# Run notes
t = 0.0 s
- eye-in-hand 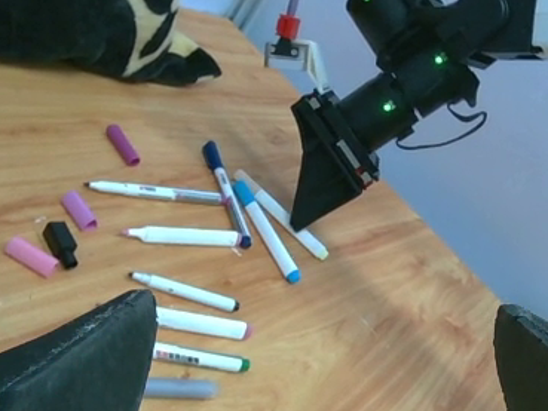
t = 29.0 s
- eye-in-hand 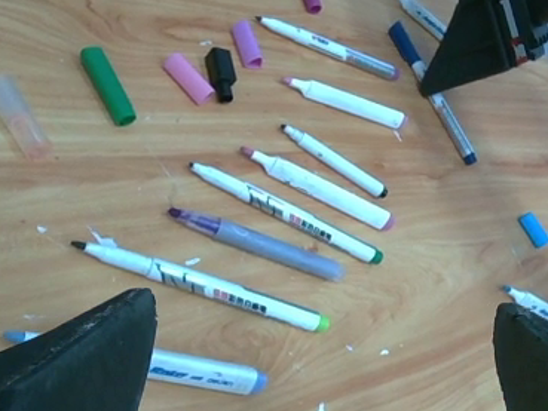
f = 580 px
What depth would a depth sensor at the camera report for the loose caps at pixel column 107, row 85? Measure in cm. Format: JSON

{"value_cm": 30}

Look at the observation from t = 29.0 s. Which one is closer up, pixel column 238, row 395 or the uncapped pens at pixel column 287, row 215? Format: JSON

{"value": "pixel column 238, row 395"}

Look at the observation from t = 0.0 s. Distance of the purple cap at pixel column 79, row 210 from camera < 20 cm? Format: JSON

{"value": false}

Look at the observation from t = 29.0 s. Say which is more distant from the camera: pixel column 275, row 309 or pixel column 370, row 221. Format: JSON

{"value": "pixel column 370, row 221"}

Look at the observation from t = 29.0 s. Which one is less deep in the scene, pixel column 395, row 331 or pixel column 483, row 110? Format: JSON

{"value": "pixel column 395, row 331"}

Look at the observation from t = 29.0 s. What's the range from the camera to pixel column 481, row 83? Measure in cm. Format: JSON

{"value_cm": 57}

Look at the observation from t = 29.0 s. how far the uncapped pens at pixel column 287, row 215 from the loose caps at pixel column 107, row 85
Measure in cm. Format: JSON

{"value_cm": 12}

